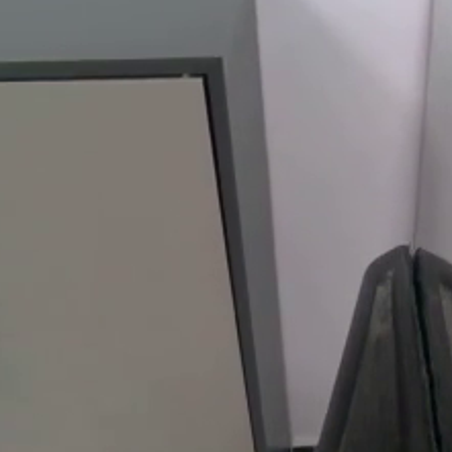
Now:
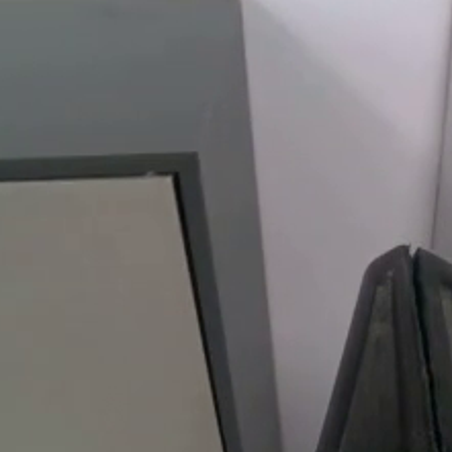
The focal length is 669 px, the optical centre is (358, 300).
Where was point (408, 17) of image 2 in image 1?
out of view
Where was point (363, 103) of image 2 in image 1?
[355, 56]
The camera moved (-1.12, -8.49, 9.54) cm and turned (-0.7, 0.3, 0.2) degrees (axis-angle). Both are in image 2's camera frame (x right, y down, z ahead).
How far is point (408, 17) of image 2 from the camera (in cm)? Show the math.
In image 1: out of view, so can't triangulate
Estimated depth ≈ 54.2 cm
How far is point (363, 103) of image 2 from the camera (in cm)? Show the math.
In image 1: (355, 56)
Lens distortion: small
Corrected for the turn = (355, 56) rotated by (0.7, -0.3, -0.2) degrees = (351, 47)
Shift in y = 47 − 103 = -56 px
Pixels from centre = 47 − 300 = -253 px
Depth = (focal length × move down − pixels from centre × move ahead) ÷ shift = (669 × (-8.49) − (-253) × 9.54) ÷ (-56) = (-5679.81 − (-2413.62)) ÷ (-56) = -3266.19 ÷ (-56) = 58.3 cm
